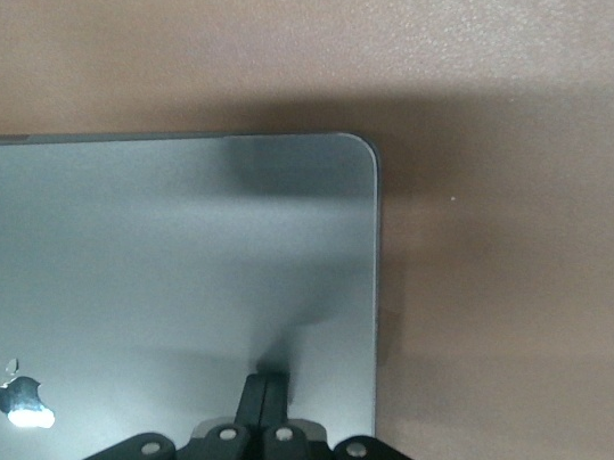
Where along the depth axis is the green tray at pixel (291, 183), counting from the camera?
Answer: No green tray visible.
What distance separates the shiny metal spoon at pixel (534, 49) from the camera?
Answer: No shiny metal spoon in this image.
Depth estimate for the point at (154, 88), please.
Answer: 5.8 in.
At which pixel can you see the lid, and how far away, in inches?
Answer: (161, 263), 6.1 in
